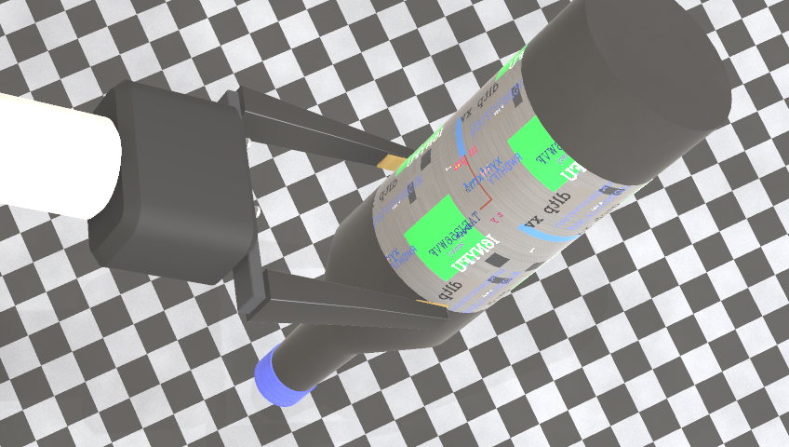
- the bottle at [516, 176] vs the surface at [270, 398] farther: The surface at [270, 398]
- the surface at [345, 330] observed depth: 682 millimeters
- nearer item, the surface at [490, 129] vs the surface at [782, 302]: The surface at [490, 129]
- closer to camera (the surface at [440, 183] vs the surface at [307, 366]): The surface at [440, 183]
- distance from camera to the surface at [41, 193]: 544 millimeters
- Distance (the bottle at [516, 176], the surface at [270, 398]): 234 millimeters
